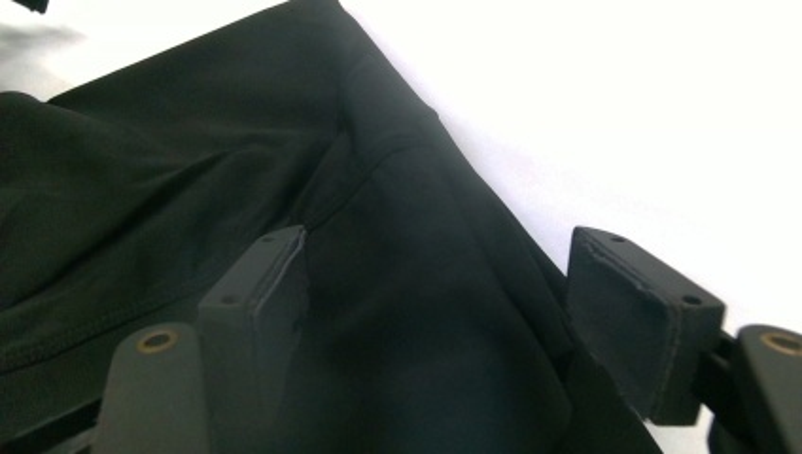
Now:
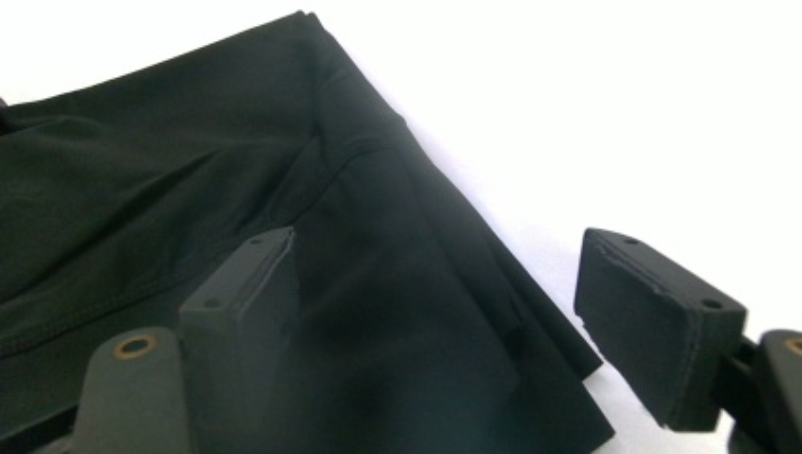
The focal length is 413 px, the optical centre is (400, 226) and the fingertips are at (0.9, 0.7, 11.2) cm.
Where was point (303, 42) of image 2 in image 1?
[323, 25]
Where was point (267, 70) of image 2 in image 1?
[284, 55]
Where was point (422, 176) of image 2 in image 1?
[459, 176]
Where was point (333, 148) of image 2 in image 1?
[364, 144]
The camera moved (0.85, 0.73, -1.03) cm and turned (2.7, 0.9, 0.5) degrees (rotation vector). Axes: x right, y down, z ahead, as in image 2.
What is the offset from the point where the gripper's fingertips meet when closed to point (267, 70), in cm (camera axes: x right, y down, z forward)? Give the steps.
Match in image 1: (284, 55)
Lens distortion: small
Without the rotation = (284, 55) rotated by (-2.7, -0.9, -0.5) degrees = (278, 78)
Disparity in x = 278 - 267 = 11 px
Pixels from centre = 278 - 400 = -122 px
Depth = (focal length * move right - pixels from centre * move ahead) / disparity = (413 * 0.85 - (-122) * (-1.03)) / 11 = (351.05 - 125.66) / 11 = 225.39 / 11 = 20.5 cm
Right of the camera = (x - centre x) * depth / focal length = (267 - 400) * 20.5 / 413 = -6.6 cm
Down from the camera = (y - centre y) * depth / focal length = (70 - 226) * 20.5 / 413 = -7.7 cm
From the fingertips = (right, down, depth) - fingertips = (-6.6, -7.7, 20.5) - (0.9, 0.7, 11.2) = (-7.5, -8.4, 9.3) cm
Between the fingers? no
